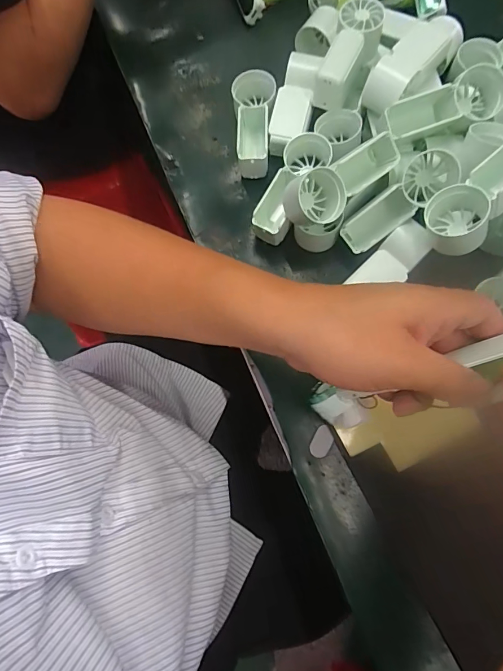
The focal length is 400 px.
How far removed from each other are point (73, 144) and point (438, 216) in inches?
21.43

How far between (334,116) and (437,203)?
130 mm

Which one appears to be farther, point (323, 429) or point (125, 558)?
point (323, 429)

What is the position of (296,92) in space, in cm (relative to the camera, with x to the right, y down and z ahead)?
(4.1, -22.2, 37.4)

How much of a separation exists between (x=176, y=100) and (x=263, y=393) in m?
0.307

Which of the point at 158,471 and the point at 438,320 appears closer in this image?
the point at 438,320

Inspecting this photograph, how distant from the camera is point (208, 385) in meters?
0.473

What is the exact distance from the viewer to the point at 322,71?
337mm

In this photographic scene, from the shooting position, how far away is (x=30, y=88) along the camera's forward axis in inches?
15.63

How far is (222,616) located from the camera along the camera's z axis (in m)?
0.405

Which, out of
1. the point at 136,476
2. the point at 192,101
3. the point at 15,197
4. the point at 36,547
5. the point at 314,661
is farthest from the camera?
the point at 314,661

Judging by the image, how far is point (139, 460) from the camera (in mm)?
301

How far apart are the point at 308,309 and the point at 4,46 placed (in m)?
0.366

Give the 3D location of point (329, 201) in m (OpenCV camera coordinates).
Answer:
(0.063, -0.108, 0.330)

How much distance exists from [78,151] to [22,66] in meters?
0.253

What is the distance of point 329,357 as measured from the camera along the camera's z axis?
209 mm

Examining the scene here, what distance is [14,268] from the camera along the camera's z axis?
24.9 centimetres

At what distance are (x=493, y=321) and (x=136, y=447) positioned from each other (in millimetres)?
256

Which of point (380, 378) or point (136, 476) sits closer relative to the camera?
point (380, 378)

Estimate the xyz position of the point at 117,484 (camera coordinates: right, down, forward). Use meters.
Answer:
(-0.096, 0.107, 0.284)

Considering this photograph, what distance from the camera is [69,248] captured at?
10.53 inches

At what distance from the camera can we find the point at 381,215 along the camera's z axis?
1.125ft

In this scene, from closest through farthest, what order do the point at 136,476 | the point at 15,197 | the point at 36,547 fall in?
1. the point at 36,547
2. the point at 15,197
3. the point at 136,476
